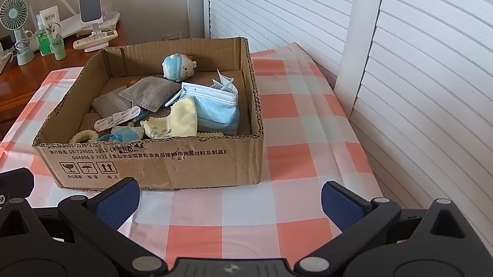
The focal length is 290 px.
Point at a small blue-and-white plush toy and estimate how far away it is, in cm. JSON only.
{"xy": [178, 66], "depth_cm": 43.5}
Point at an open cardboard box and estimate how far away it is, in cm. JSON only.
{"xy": [180, 163], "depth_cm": 27.9}
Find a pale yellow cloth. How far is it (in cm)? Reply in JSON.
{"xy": [176, 118], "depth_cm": 34.4}
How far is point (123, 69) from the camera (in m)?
0.472
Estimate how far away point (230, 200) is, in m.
0.301
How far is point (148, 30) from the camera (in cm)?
105.8
